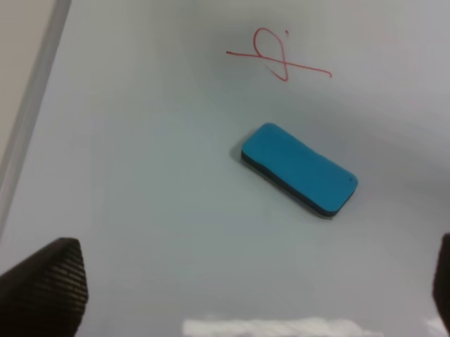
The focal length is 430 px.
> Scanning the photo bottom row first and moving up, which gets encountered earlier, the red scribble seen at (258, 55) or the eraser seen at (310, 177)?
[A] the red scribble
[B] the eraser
[B] the eraser
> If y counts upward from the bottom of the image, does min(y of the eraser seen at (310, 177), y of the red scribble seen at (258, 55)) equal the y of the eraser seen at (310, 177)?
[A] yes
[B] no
[A] yes
